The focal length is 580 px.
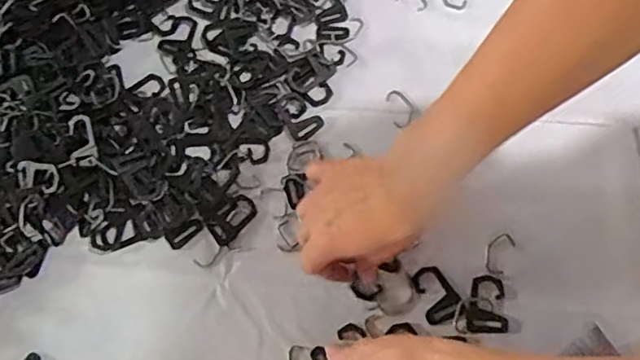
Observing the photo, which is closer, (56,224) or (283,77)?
(56,224)

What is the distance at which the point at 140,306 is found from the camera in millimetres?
444

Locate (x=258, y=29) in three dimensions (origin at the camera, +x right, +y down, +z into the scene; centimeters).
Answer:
(-5.6, -13.7, 52.9)

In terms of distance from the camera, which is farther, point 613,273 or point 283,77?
point 283,77

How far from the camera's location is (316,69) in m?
0.51

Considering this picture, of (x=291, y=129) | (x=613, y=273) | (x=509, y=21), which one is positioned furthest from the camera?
(x=291, y=129)

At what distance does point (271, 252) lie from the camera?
0.45 metres

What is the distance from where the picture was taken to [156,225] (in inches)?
18.15

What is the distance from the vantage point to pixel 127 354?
43.0cm

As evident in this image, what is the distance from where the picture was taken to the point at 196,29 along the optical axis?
20.92 inches

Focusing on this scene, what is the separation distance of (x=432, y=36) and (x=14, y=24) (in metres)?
0.37

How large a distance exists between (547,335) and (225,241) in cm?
25.1

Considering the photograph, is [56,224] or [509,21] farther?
[56,224]

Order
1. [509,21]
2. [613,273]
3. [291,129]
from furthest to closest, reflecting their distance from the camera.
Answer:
[291,129] → [613,273] → [509,21]

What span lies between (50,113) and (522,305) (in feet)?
1.33

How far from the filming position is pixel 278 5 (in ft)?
1.76

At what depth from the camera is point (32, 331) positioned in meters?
0.44

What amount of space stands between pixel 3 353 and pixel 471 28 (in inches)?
18.25

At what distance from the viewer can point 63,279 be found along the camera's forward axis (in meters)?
0.45

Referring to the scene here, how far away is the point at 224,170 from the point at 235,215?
0.04 m

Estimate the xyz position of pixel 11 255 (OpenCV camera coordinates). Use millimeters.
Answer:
(-242, 59, 454)

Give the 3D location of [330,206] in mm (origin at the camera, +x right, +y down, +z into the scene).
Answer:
(7, 17, 371)

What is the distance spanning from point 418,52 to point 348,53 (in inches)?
2.43
